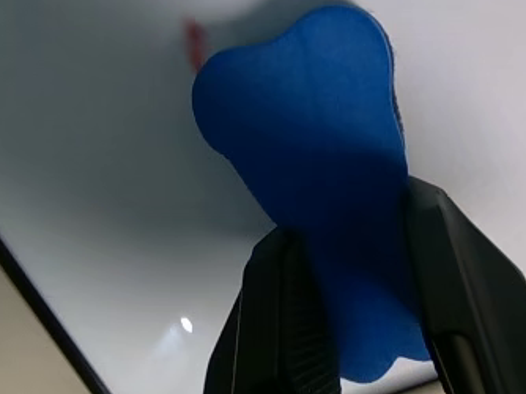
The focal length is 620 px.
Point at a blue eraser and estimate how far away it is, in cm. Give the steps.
Location: (300, 109)
Opposite edges: (274, 40), (415, 360)
Span in the image = sqrt((415 - 274)^2 + (360 - 40)^2) = 350 px
True span: about 7.5 cm
Distance from the camera = focal length * true span / span in the image = 620 * 7.5 / 350 = 13.3 cm
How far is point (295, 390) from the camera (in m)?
0.093
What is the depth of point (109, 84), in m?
0.146
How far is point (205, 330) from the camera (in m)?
0.179
